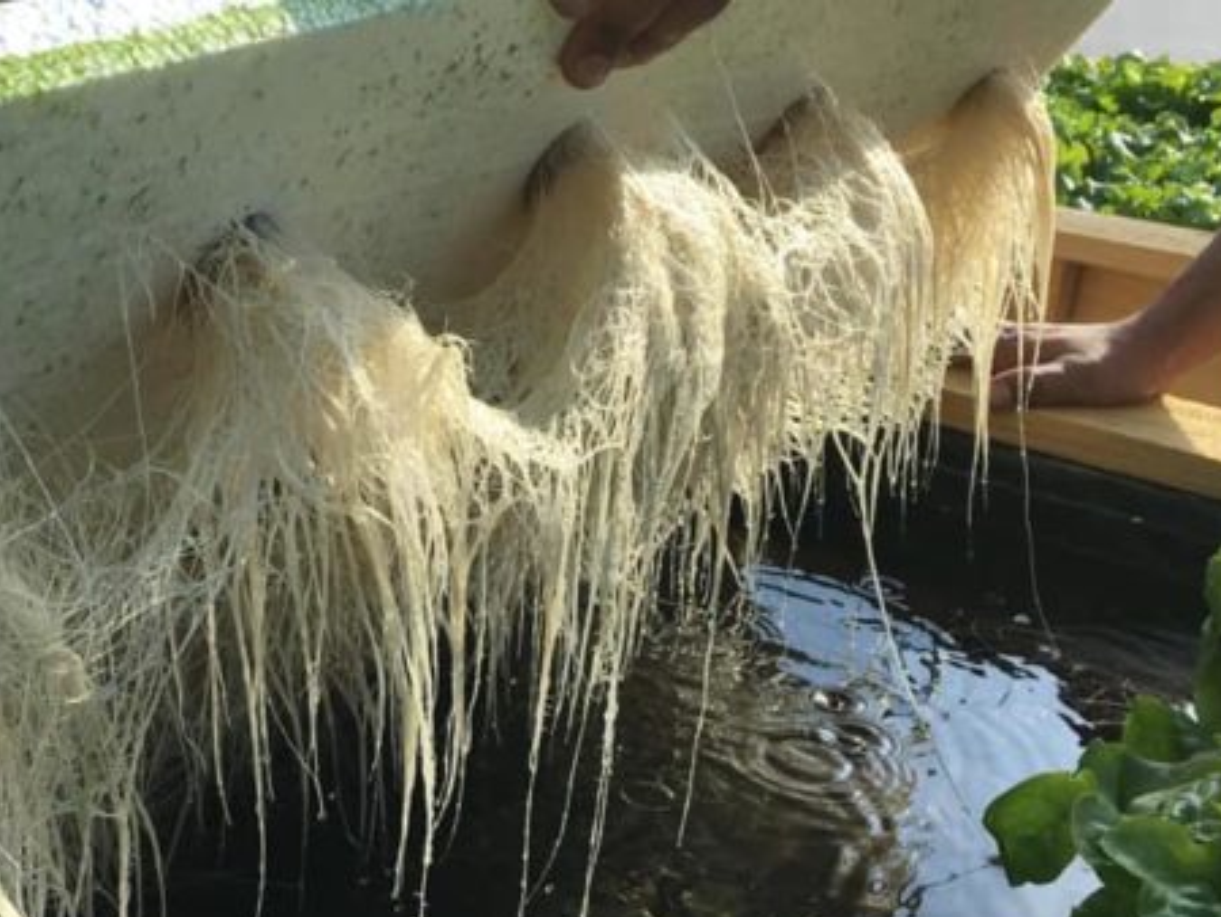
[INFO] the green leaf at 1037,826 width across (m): 0.06
